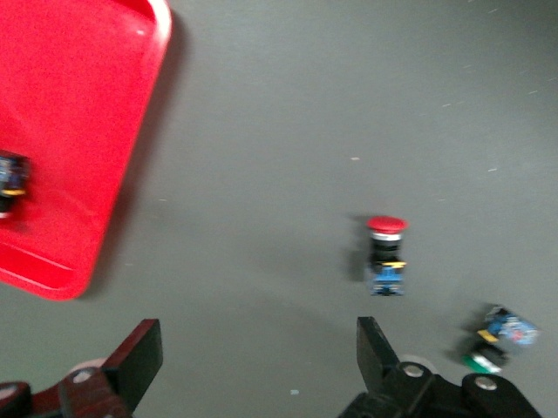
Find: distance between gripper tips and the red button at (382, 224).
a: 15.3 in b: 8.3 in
b

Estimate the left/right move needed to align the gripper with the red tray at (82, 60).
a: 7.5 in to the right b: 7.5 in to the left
b

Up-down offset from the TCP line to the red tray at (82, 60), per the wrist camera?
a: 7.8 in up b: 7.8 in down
a

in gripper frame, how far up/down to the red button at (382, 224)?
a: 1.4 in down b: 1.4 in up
b

